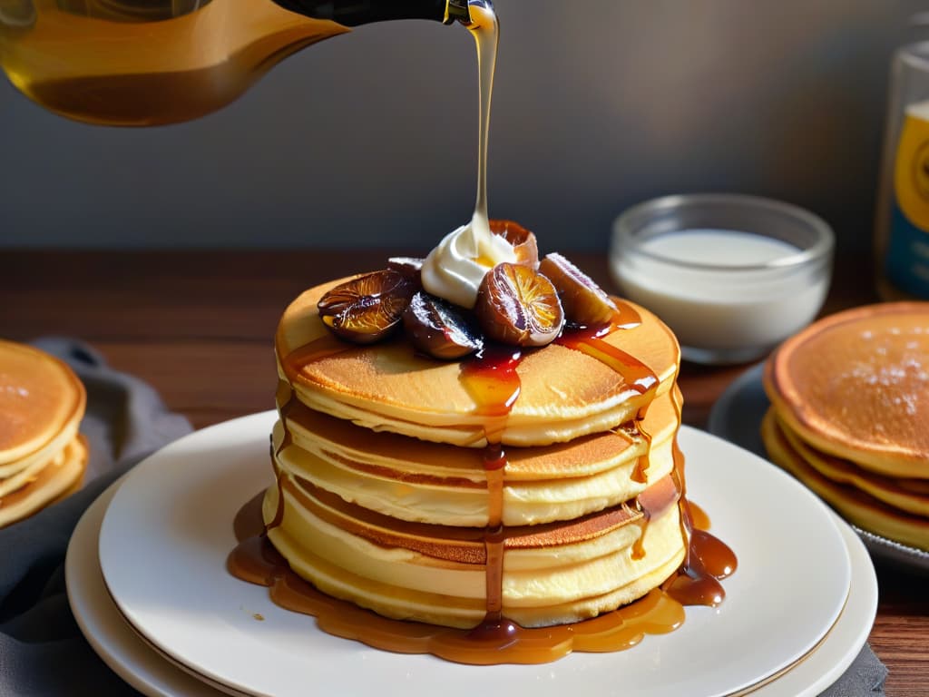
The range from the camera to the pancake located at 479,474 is 473 mm.
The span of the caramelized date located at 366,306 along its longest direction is 29 mm.
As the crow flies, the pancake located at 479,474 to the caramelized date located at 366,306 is 64 mm.
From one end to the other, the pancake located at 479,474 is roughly 114 mm.
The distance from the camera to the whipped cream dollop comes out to 513 mm.
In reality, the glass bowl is 92 mm wide.
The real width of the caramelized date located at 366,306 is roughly 19 mm.
